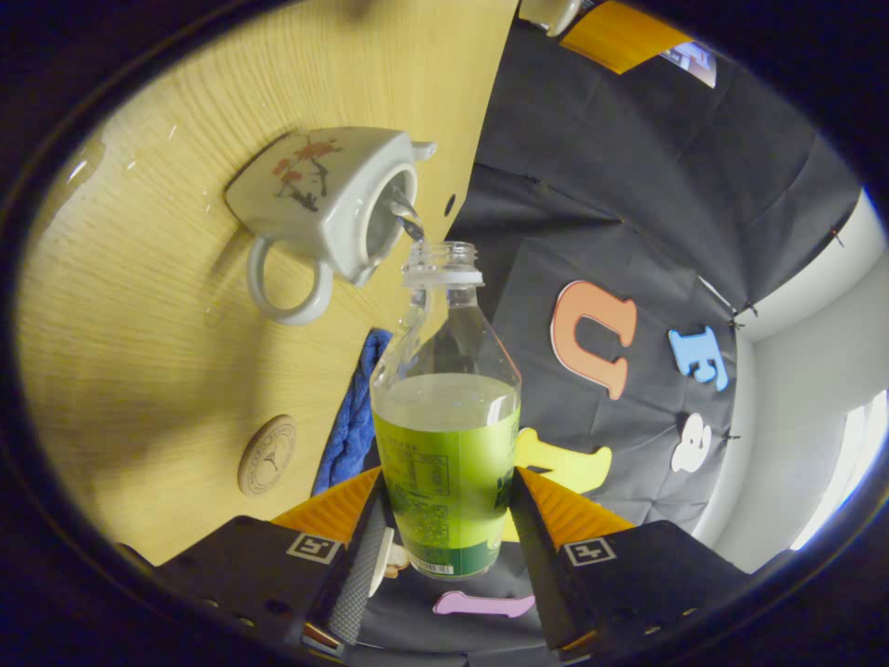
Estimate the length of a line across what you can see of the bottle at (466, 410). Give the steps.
Physical span ≈ 5.3 cm
Edges: (373, 408), (519, 412)
Apparent span = sqrt((519 - 373)^2 + (412 - 408)^2) = 146 px
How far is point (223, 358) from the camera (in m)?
0.147
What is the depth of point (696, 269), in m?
0.915
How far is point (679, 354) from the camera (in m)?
0.852
